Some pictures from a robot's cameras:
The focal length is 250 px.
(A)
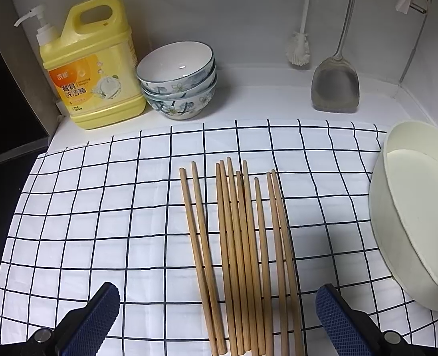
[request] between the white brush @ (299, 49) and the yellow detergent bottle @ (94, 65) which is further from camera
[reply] the white brush
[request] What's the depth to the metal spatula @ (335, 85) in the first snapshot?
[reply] roughly 35.5cm
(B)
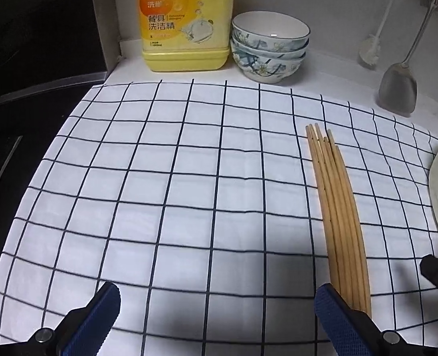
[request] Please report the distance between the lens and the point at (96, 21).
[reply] roughly 29.3cm
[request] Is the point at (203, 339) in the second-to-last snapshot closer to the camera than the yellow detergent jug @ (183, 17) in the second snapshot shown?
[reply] yes
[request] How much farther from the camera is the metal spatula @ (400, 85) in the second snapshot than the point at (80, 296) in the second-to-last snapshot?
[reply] 10.9cm
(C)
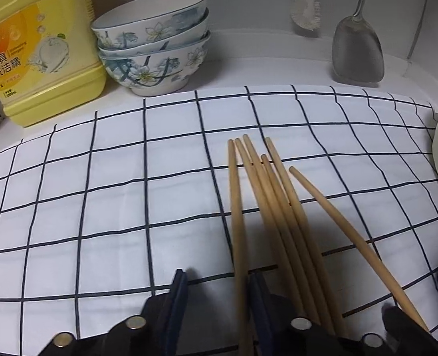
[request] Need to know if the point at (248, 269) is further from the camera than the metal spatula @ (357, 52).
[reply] no
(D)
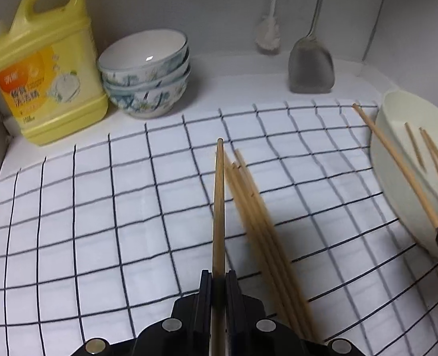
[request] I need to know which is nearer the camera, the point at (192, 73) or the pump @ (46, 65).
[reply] the pump @ (46, 65)
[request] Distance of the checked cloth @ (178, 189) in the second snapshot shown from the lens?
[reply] roughly 23.8cm
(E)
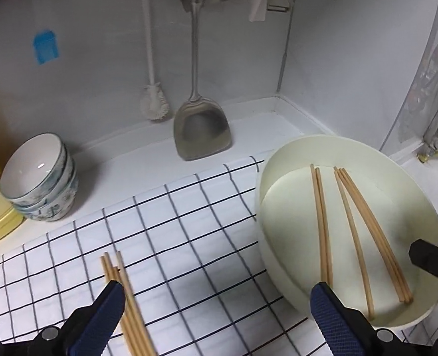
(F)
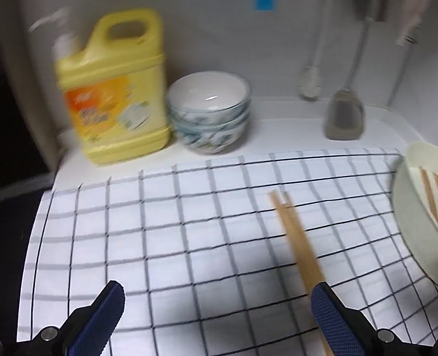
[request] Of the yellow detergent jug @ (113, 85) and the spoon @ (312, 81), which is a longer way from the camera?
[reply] the spoon
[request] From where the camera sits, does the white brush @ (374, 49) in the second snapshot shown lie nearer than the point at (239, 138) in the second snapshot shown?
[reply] no
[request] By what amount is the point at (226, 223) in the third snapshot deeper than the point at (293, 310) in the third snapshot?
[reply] roughly 6.7cm
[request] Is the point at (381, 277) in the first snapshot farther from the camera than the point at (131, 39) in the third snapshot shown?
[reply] yes
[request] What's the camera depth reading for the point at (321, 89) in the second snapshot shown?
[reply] roughly 38.5cm
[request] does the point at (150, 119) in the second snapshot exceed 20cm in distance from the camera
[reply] yes
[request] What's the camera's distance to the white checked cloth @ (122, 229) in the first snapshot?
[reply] roughly 27.6cm
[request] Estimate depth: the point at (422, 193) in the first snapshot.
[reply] roughly 26.8cm
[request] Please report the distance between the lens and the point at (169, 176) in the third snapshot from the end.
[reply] roughly 25.7cm
